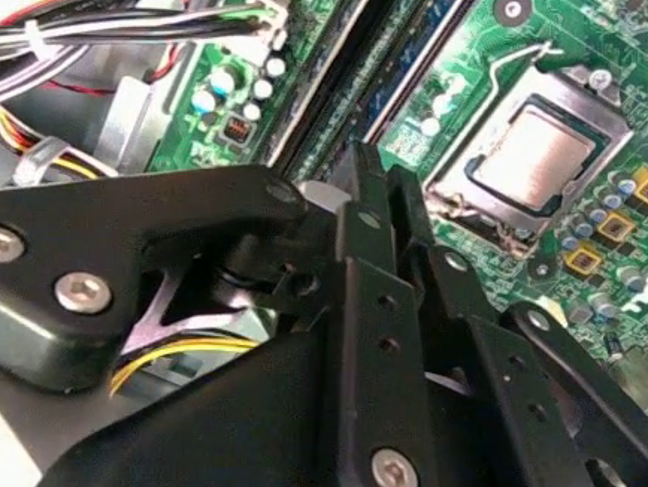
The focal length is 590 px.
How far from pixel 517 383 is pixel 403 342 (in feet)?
0.063

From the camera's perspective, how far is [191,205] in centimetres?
10.0

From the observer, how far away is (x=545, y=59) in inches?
7.48

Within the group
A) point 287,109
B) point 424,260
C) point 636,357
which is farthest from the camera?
point 636,357

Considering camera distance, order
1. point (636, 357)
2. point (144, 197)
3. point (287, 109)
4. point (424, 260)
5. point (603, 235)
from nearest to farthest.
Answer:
1. point (144, 197)
2. point (424, 260)
3. point (287, 109)
4. point (603, 235)
5. point (636, 357)

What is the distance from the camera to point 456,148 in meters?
0.208

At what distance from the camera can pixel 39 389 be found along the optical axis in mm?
73

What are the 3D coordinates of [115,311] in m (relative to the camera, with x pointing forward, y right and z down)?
(0.074, -0.026, 0.008)

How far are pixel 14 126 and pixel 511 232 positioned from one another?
0.591 ft

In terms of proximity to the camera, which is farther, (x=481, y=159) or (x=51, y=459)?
(x=481, y=159)

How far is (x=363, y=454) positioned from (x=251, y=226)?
52mm

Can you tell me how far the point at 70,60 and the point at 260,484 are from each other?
0.132 metres

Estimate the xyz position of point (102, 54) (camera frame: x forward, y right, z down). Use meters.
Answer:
(0.215, -0.081, -0.069)

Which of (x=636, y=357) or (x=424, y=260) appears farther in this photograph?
(x=636, y=357)

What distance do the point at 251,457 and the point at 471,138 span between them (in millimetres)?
162

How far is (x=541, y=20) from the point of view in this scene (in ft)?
0.603

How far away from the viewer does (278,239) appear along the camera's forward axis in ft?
0.366

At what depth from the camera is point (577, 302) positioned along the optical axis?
248mm

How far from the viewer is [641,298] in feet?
0.809

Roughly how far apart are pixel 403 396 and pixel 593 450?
4.9cm

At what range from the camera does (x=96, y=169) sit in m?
0.209

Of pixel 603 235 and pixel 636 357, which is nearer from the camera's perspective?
pixel 603 235

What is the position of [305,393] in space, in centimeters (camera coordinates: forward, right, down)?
(8.0, -0.2, 2.0)
